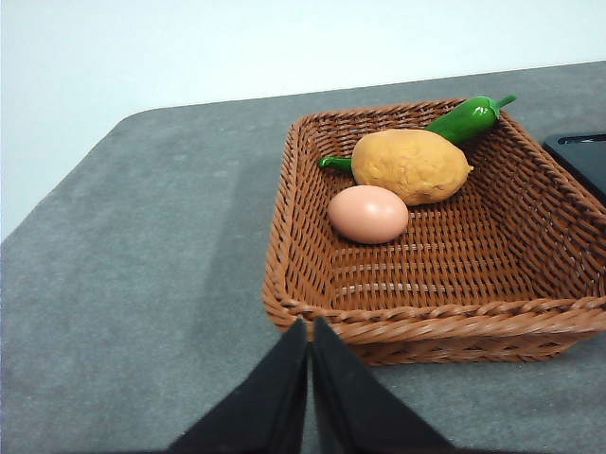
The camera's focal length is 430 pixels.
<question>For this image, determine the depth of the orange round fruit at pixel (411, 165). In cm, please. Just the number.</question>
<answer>32.8</answer>
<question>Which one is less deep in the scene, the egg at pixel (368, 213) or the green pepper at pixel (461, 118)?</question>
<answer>egg</answer>
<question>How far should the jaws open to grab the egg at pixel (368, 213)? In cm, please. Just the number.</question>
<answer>5.8</answer>
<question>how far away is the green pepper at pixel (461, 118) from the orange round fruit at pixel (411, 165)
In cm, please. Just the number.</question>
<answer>8.6</answer>
